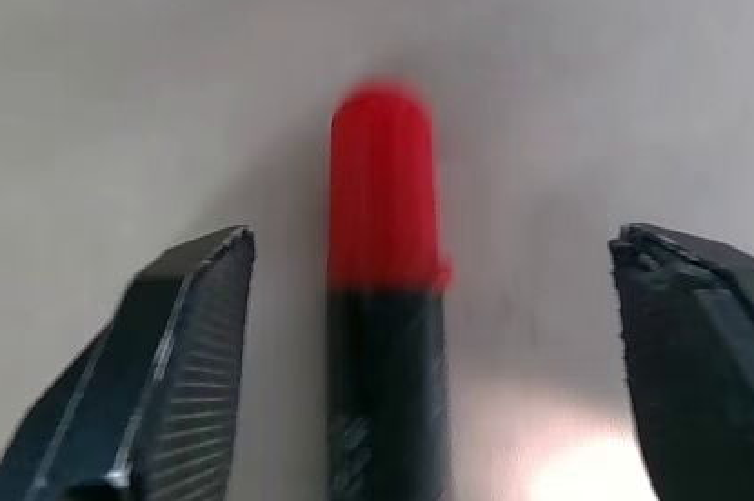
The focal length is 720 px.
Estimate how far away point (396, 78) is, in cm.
12.6
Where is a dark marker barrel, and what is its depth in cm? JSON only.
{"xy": [387, 440], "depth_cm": 9.8}
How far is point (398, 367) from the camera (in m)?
0.101
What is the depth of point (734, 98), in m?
0.130
